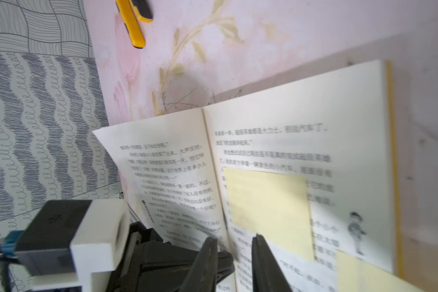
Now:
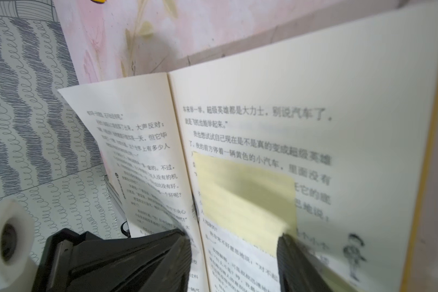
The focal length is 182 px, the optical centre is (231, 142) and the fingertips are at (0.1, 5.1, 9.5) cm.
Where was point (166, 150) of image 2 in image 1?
[204, 167]
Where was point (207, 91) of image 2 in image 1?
[234, 118]
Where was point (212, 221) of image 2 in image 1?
[240, 227]
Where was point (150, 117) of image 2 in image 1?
[191, 142]
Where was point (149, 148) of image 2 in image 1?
[189, 168]
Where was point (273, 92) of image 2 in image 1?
[283, 116]
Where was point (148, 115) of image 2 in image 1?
[190, 141]
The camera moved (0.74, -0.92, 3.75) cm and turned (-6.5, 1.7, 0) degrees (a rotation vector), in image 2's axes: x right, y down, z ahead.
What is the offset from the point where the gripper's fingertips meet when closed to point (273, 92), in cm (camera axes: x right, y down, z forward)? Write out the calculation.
In image 1: (283, 116)
Lens distortion: small
Without the rotation = (283, 116) rotated by (6.5, -1.7, 0) degrees = (278, 95)
Shift in x = 278 − 273 = 5 px, too small to triangulate
Estimated depth ≈ 7.7 cm
Right of the camera = (x − centre x) × depth ÷ focal length = (273 − 231) × 7.7 ÷ 182 = 1.8 cm
Down from the camera = (y − centre y) × depth ÷ focal length = (92 − 142) × 7.7 ÷ 182 = -2.1 cm
From the fingertips = (right, down, depth) − fingertips = (1.8, -2.1, 7.7) − (0.1, 5.1, 9.5) = (1.7, -7.2, -1.8) cm
Between the fingers? no
